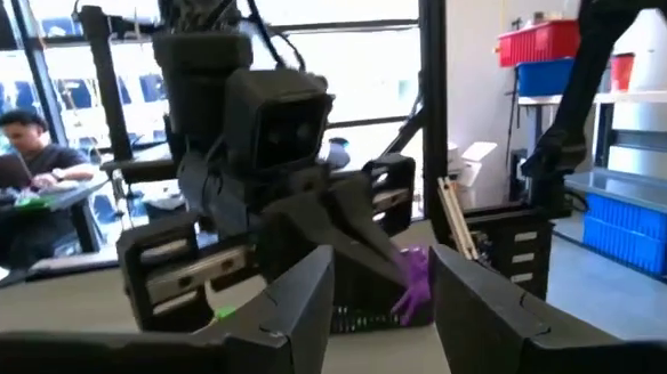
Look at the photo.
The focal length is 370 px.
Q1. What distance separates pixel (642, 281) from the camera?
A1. 1.89 metres

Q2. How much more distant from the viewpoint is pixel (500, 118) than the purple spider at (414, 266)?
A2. 2.93 metres

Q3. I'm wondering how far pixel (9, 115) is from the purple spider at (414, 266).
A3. 2.73 metres

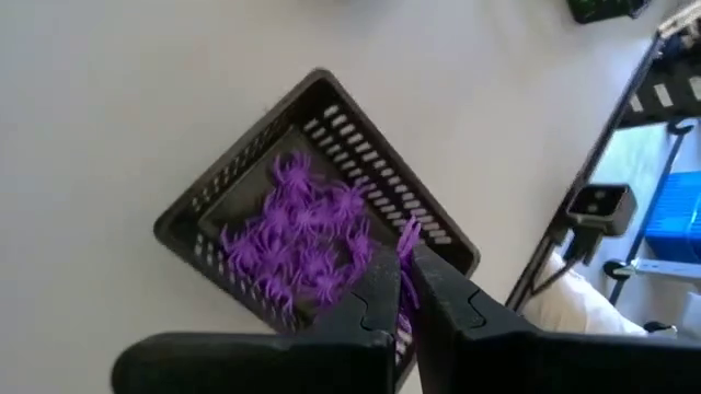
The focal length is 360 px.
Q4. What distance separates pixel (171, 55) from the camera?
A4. 0.20 metres

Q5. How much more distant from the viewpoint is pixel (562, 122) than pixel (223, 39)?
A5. 0.17 metres

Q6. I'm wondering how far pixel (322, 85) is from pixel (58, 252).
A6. 0.16 metres

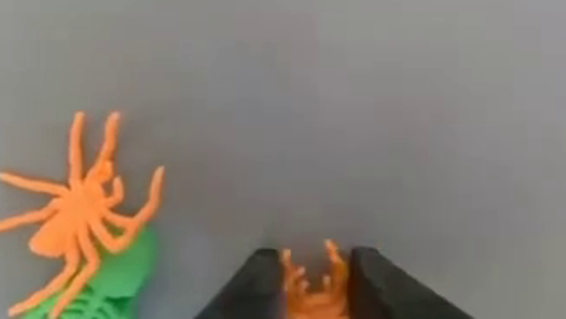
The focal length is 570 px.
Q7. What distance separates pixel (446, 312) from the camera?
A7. 0.08 metres

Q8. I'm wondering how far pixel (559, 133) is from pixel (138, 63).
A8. 0.08 metres

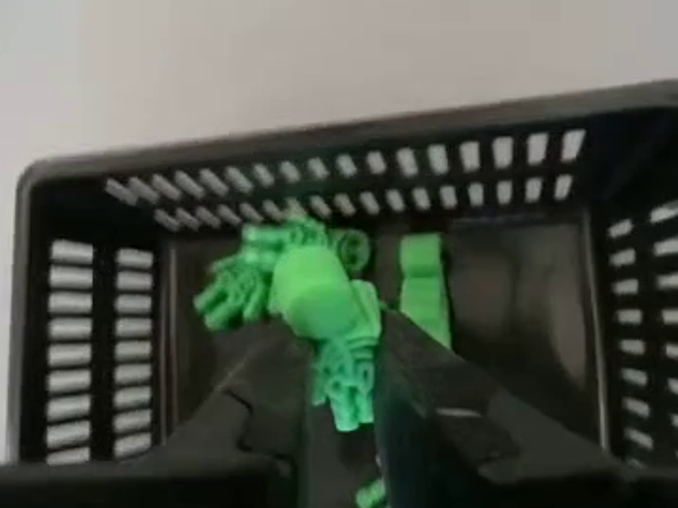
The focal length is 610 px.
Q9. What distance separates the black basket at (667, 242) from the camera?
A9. 0.14 metres

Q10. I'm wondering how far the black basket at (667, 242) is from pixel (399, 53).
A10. 0.09 metres

